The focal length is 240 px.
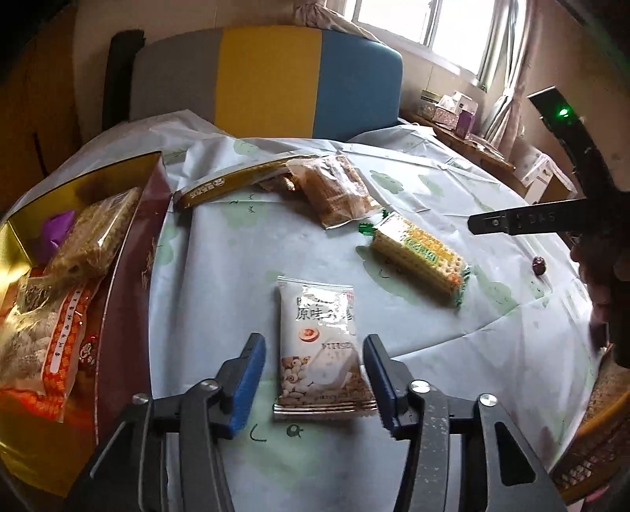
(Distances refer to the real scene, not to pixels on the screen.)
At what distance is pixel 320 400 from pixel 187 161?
1.000 ft

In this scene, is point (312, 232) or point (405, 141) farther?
point (405, 141)

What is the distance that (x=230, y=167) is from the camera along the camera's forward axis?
0.236 metres

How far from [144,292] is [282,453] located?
0.120 meters

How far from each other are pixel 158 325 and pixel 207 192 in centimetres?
13.6

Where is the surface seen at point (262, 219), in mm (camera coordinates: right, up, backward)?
(-44, 48, -207)

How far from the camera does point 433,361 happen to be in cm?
13.9

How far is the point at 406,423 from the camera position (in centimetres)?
6.1

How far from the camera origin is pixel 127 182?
0.187 m

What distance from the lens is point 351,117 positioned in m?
0.807

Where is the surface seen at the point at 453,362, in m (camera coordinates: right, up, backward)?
(0.098, -0.062, -0.139)

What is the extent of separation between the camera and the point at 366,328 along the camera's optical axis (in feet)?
0.493

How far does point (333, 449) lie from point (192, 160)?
13.12 inches

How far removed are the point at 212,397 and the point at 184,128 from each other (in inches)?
23.24

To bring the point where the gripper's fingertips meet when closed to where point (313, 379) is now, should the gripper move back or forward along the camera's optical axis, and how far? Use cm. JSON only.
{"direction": "back", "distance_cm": 2.0}

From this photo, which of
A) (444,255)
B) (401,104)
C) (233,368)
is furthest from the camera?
(401,104)

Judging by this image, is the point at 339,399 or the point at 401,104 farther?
the point at 401,104

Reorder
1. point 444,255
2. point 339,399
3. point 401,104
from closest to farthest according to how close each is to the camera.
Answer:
1. point 339,399
2. point 444,255
3. point 401,104

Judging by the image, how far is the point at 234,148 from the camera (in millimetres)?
291

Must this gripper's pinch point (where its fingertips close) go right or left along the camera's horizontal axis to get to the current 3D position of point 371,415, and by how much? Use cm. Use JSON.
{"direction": "right", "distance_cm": 3.0}

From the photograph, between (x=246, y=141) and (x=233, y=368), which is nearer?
(x=233, y=368)

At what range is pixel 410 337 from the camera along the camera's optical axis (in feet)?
0.492

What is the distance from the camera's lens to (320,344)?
0.403 feet

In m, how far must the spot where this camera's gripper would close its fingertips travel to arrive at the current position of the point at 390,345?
0.053

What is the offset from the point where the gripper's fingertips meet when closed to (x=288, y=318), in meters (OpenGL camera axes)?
(-0.013, 0.010, -0.003)

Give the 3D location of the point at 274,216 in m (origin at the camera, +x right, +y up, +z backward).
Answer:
(-0.035, 0.052, -0.213)

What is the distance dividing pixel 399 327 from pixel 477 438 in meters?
0.108
